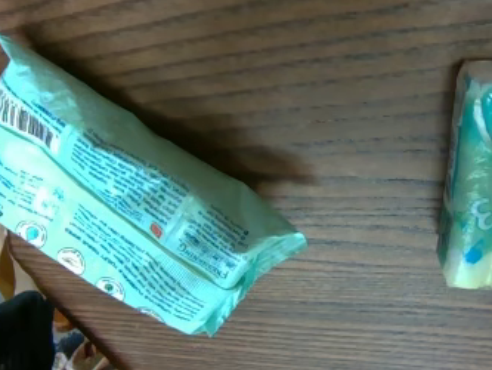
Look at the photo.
[request] In which vertical direction, as seen in the image, should the gripper move to get farther from the barcode?
[reply] Down.
[request] answer left or right: which way must the barcode move to be horizontally centred in the image?
[reply] Right.
